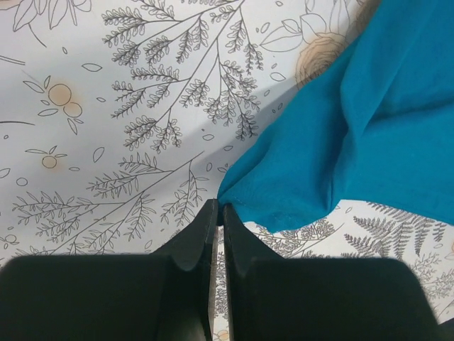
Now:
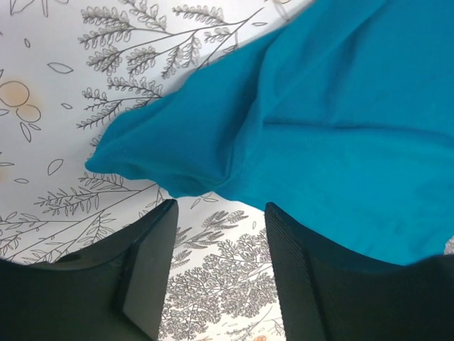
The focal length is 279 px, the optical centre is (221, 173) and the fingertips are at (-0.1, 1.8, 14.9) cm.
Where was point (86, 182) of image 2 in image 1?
[125, 166]
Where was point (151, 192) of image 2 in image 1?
[183, 171]
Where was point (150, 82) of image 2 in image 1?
[168, 68]
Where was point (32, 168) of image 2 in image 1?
[81, 157]
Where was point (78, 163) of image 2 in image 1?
[116, 149]
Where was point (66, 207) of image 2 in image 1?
[112, 190]
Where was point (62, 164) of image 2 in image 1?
[104, 151]
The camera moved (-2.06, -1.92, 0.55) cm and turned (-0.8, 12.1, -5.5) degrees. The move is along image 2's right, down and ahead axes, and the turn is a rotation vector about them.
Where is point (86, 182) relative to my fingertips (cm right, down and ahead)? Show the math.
Same point in image 1: (125, 166)
Lens distortion: small
Without the rotation = (125, 166) rotated by (0.8, -12.1, 5.5) degrees = (54, 148)
Disparity in y = 148 − 182 = -34 px
Pixels from centre = 148 − 173 = -25 px
Depth = (focal length × move down − pixels from centre × move ahead) ÷ disparity = (279 × (-1.92) − (-25) × 0.55) ÷ (-34) = (-535.68 − (-13.75)) ÷ (-34) = -521.93 ÷ (-34) = 15.4 cm
Right of the camera = (x − centre x) × depth ÷ focal length = (86 − 221) × 15.4 ÷ 279 = -7.5 cm
Down from the camera = (y − centre y) × depth ÷ focal length = (182 − 173) × 15.4 ÷ 279 = 0.5 cm
Offset = (right, down, depth) − fingertips = (-7.5, 0.5, 15.4) − (-0.1, 1.8, 14.9) = (-7.4, -1.3, 0.5) cm
Would closing now pinch that exact spot? no
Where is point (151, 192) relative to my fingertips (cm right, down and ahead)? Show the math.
Same point in image 1: (183, 171)
Lens distortion: small
Without the rotation = (183, 171) rotated by (0.8, -12.1, 5.5) degrees = (121, 160)
Disparity in y = 160 − 192 = -32 px
Pixels from centre = 160 − 173 = -13 px
Depth = (focal length × move down − pixels from centre × move ahead) ÷ disparity = (279 × (-1.92) − (-13) × 0.55) ÷ (-32) = (-535.68 − (-7.15)) ÷ (-32) = -528.53 ÷ (-32) = 16.5 cm
Right of the camera = (x − centre x) × depth ÷ focal length = (151 − 221) × 16.5 ÷ 279 = -4.1 cm
Down from the camera = (y − centre y) × depth ÷ focal length = (192 − 173) × 16.5 ÷ 279 = 1.1 cm
Offset = (right, down, depth) − fingertips = (-4.1, 1.1, 16.5) − (-0.1, 1.8, 14.9) = (-4.0, -0.7, 1.6) cm
Would closing now pinch that exact spot? maybe
